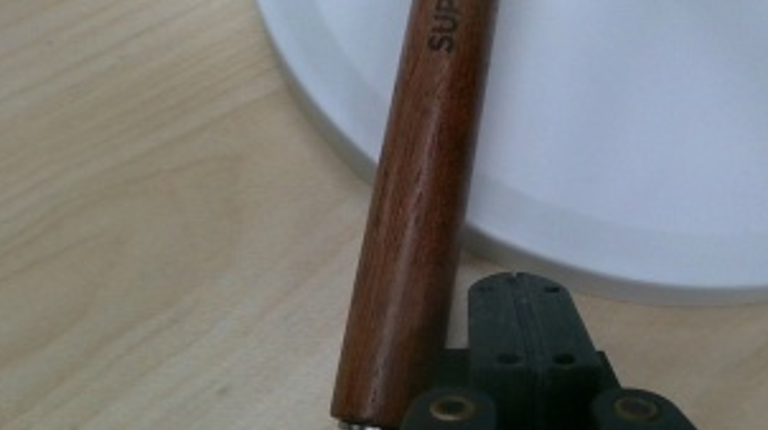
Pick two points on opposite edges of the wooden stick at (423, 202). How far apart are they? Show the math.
Physical span ≈ 1.5 cm
Edge pixels: (374, 193), (464, 210)
Span in the image = √((464 − 374)² + (210 − 193)²) = 92 px
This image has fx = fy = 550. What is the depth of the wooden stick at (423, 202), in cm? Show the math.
Distance from the camera = focal length × physical span ÷ span in the image = 550 × 1.5 ÷ 92 = 9.0 cm
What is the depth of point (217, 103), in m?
0.126
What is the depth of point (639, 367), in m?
0.114
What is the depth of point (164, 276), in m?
0.113
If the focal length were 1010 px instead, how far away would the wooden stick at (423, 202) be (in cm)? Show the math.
Distance from the camera = focal length × physical span ÷ span in the image = 1010 × 1.5 ÷ 92 = 16.5 cm
